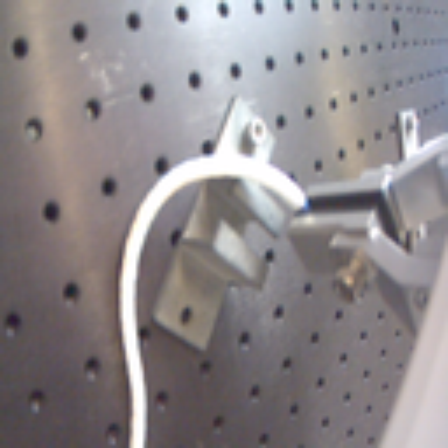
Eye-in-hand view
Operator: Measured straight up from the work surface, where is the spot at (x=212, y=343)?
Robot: 0.0 cm
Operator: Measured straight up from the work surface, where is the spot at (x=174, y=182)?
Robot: 1.9 cm
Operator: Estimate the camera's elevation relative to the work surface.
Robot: 14.1 cm
